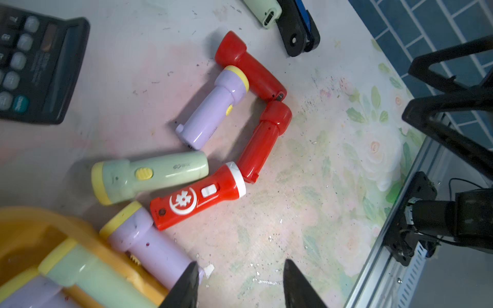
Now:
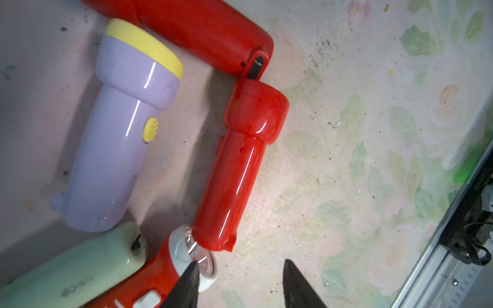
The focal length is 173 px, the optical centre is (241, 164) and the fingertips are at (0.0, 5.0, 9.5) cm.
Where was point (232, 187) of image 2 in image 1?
[261, 146]
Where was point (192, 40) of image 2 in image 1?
[254, 81]
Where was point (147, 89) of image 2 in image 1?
[236, 92]
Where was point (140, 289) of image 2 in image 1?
[205, 184]
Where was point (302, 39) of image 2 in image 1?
[298, 97]
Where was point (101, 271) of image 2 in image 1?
[193, 163]
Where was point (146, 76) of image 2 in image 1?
[237, 87]
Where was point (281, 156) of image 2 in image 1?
[283, 149]
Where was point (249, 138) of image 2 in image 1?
[273, 125]
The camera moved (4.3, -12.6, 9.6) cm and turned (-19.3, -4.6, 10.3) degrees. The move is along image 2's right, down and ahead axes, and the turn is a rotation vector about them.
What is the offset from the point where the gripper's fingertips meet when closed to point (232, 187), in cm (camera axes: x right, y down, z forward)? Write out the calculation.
Same point in image 1: (261, 146)
Lens distortion: small
Without the rotation = (261, 146) rotated by (19.3, 4.6, -10.3) degrees = (268, 77)
Disparity in y = 77 − 187 = -110 px
Pixels from centre = 77 − 164 = -87 px
Depth = (focal length × move down − pixels from centre × move ahead) ÷ disparity = (173 × (-12.6) − (-87) × 9.6) ÷ (-110) = (-2179.8 − (-835.2)) ÷ (-110) = -1344.6 ÷ (-110) = 12.2 cm
Right of the camera = (x − centre x) × depth ÷ focal length = (232 − 241) × 12.2 ÷ 173 = -0.6 cm
Down from the camera = (y − centre y) × depth ÷ focal length = (187 − 164) × 12.2 ÷ 173 = 1.6 cm
From the fingertips = (right, down, depth) − fingertips = (-0.6, 1.6, 12.2) − (0.0, 5.0, 9.5) = (-0.6, -3.4, 2.7) cm
Would the fingertips close on that exact spot? no
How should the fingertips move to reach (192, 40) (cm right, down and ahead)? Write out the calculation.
Same point in image 1: (254, 81)
Lens distortion: small, but non-square pixels can throw off triangulation
Depth by eye ≈ 10.8 cm
Right of the camera ≈ -3.1 cm
Down from the camera ≈ -7.3 cm
From the fingertips = (right, down, depth) − fingertips = (-3.1, -7.3, 10.8) − (0.0, 5.0, 9.5) = (-3.1, -12.3, 1.3) cm
Would the fingertips close on that exact spot? no
